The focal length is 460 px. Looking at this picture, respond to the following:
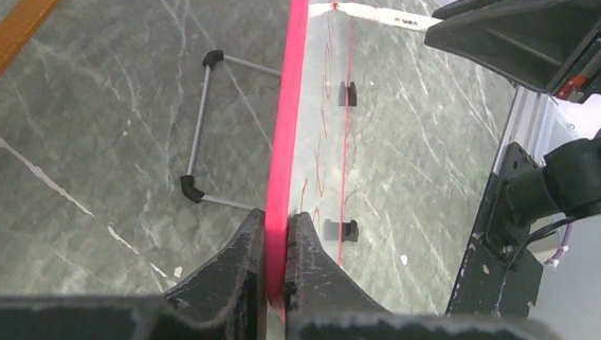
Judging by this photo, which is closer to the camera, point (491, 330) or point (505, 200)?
point (491, 330)

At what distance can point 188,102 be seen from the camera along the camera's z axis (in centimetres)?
41.4

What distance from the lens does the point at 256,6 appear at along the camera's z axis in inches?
19.70

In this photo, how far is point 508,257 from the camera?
0.573m

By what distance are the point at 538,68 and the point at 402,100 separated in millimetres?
320

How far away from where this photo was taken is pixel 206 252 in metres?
0.373

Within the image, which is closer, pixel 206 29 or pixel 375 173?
pixel 206 29

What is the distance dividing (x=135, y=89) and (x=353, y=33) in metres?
0.300

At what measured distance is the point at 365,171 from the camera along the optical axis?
0.506 m

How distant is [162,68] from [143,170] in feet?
0.333

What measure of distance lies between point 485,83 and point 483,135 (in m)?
0.105

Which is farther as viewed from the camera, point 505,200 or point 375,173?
point 505,200

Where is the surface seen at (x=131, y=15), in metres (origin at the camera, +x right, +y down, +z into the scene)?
(-0.154, -0.141, 0.415)

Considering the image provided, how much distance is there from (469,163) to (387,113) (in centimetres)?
14.4

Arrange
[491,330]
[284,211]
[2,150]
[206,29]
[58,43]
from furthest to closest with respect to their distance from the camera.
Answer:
[206,29], [58,43], [2,150], [284,211], [491,330]

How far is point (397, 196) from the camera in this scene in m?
0.519

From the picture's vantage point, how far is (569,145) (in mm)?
534

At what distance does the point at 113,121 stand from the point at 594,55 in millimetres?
336

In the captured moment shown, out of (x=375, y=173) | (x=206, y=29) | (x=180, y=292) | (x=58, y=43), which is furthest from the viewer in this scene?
(x=375, y=173)

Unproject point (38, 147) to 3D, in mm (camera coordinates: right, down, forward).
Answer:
(-193, -16, 335)

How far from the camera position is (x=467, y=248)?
0.548 m

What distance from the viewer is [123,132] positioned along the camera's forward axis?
372 mm

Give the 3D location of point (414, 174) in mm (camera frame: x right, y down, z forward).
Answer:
(136, 5, 546)
